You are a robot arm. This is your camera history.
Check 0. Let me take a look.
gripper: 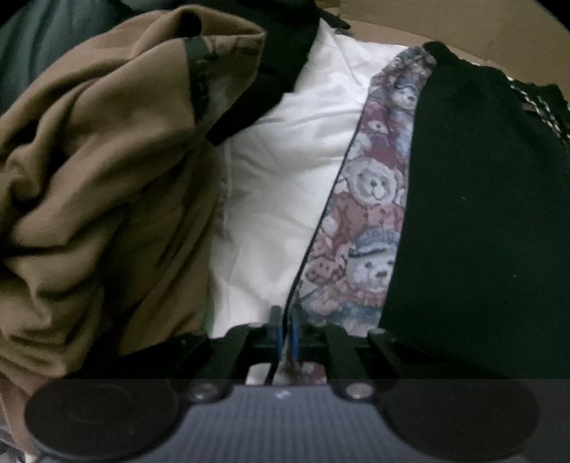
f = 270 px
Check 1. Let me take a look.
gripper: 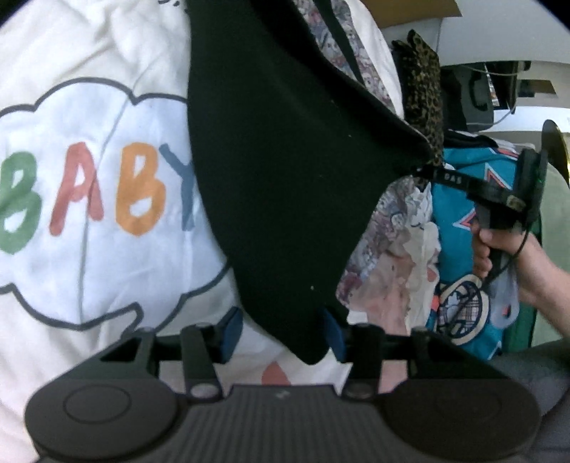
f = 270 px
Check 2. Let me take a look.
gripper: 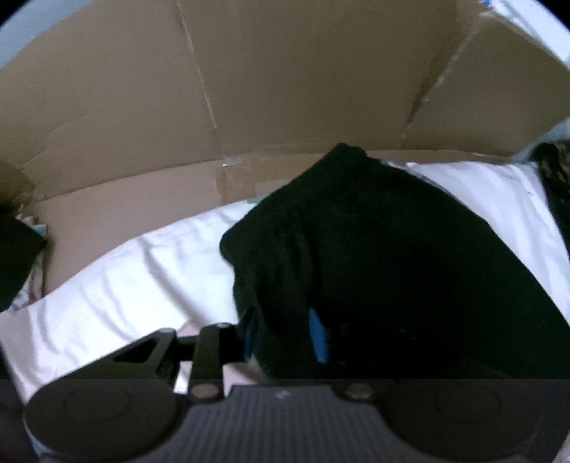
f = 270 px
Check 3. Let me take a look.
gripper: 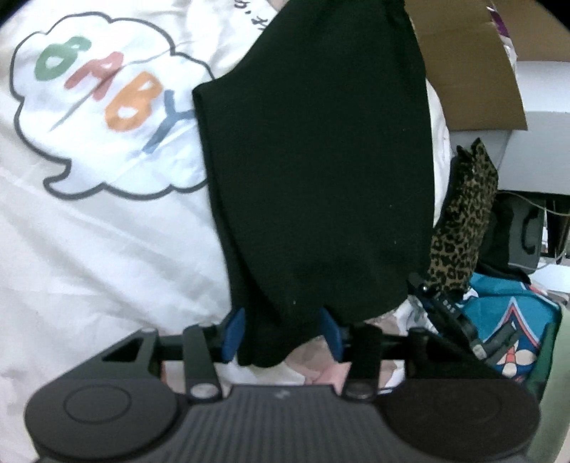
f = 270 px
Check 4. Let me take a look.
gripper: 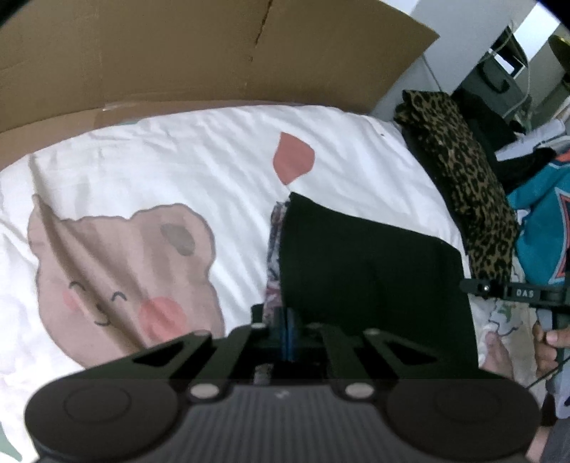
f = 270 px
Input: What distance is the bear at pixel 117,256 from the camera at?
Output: 0.195 meters.
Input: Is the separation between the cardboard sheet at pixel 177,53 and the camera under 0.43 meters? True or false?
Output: True.
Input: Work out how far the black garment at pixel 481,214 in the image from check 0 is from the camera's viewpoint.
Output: 0.150 meters.
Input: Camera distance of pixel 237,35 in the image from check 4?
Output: 0.262 meters.
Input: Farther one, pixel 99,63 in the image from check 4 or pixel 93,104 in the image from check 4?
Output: Pixel 93,104 in the image from check 4.
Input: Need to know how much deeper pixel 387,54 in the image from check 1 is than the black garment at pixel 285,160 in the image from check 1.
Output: 0.220 meters.
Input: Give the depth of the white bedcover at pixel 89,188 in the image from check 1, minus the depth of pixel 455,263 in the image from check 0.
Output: -0.049 meters.
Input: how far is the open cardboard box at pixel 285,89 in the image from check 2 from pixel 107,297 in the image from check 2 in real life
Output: 0.257 meters.
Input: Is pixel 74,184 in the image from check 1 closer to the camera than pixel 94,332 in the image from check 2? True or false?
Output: True.
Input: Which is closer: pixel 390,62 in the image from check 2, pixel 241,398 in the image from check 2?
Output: Pixel 241,398 in the image from check 2.
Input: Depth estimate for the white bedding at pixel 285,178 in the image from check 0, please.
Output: 0.192 meters.
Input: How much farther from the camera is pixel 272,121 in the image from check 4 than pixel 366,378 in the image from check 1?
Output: 0.260 meters.
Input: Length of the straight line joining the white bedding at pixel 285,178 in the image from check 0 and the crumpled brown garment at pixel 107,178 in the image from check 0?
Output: 0.131 meters.
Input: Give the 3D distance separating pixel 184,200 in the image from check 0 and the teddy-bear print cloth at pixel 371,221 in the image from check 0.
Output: 0.118 meters.
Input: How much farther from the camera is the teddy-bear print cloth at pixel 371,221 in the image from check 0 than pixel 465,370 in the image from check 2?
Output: 0.105 meters.
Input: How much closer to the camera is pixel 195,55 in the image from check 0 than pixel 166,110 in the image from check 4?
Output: 0.219 meters.
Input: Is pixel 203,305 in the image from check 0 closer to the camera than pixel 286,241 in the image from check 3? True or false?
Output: True.
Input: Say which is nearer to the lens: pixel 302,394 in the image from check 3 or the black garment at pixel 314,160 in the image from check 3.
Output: Pixel 302,394 in the image from check 3.
